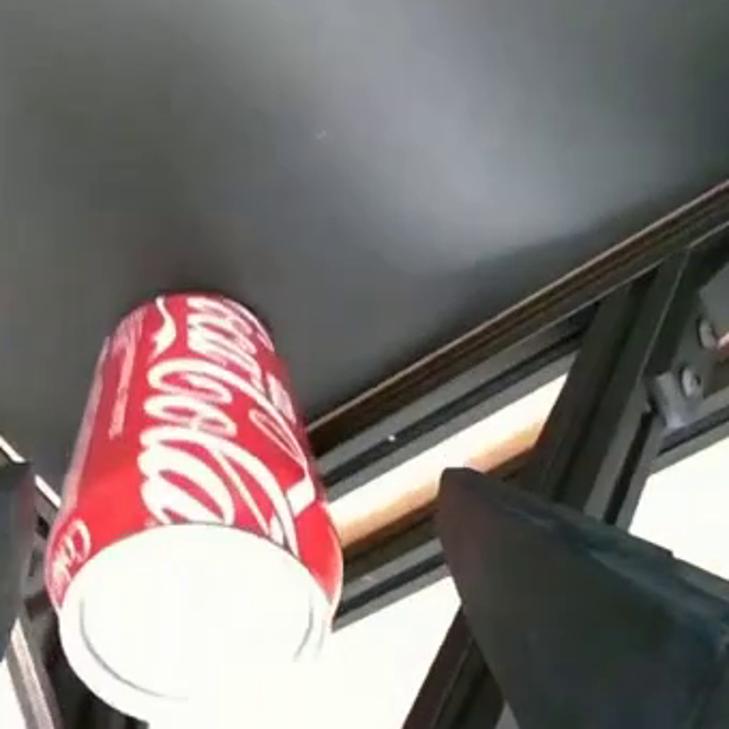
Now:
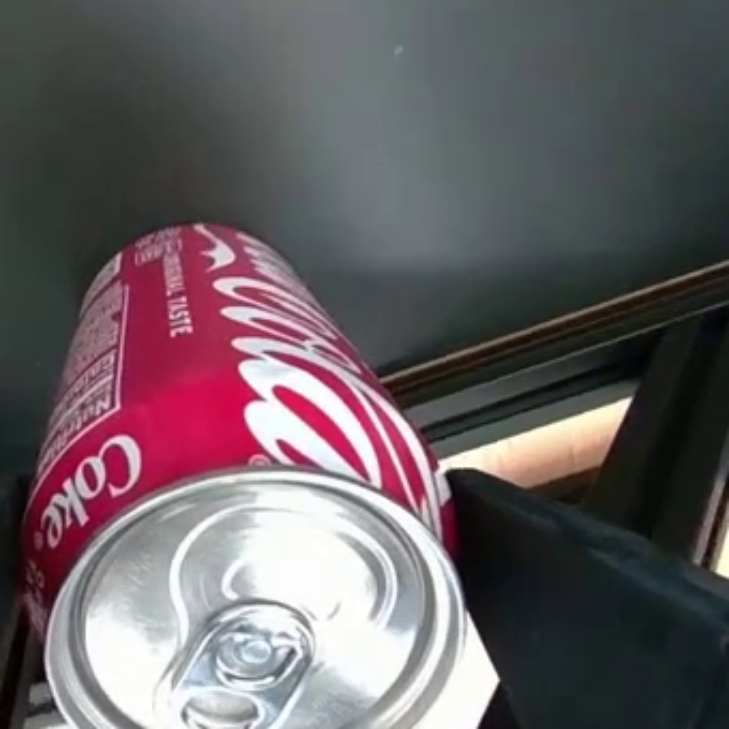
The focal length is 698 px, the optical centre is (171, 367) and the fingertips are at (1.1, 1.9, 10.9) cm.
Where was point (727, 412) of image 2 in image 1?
[633, 378]
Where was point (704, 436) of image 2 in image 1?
[611, 405]
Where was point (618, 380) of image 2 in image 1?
[576, 350]
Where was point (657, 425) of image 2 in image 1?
[579, 397]
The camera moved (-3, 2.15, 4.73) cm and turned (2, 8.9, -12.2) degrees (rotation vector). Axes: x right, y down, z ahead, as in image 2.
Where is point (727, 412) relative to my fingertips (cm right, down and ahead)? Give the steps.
Same point in image 1: (633, 378)
Lens distortion: small
Corrected for the turn = (633, 378) rotated by (-2, -8.9, 12.2) degrees = (479, 479)
Parallax in x = 479 − 727 = -248 px
Pixels from centre = 479 − 171 = 308 px
Depth = (focal length × move right − pixels from centre × move ahead) / parallax = (698 × (-3) − 308 × 4.73) / (-248) = (-2094 − 1456.84) / (-248) = -3550.84 / (-248) = 14.3 cm
Right of the camera = (x − centre x) × depth / focal length = (727 − 171) × 14.3 / 698 = 11.4 cm
Down from the camera = (y − centre y) × depth / focal length = (412 − 367) × 14.3 / 698 = 0.9 cm
Offset = (right, down, depth) − fingertips = (11.4, 0.9, 14.3) − (1.1, 1.9, 10.9) = (10.3, -1.0, 3.4) cm
Is that point where the fingertips would close? no
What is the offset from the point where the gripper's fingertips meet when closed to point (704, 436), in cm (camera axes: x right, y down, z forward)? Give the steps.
Same point in image 1: (611, 405)
Lens distortion: small
Corrected for the turn = (611, 405) rotated by (-2, -8.9, 12.2) degrees = (456, 500)
Parallax in x = 456 − 704 = -248 px
Pixels from centre = 456 − 171 = 285 px
Depth = (focal length × move right − pixels from centre × move ahead) / parallax = (698 × (-3) − 285 × 4.73) / (-248) = (-2094 − 1348.05) / (-248) = -3442.05 / (-248) = 13.9 cm
Right of the camera = (x − centre x) × depth / focal length = (704 − 171) × 13.9 / 698 = 10.6 cm
Down from the camera = (y − centre y) × depth / focal length = (436 − 367) × 13.9 / 698 = 1.4 cm
Offset = (right, down, depth) − fingertips = (10.6, 1.4, 13.9) − (1.1, 1.9, 10.9) = (9.5, -0.5, 3.0) cm
Is that point where the fingertips would close? no
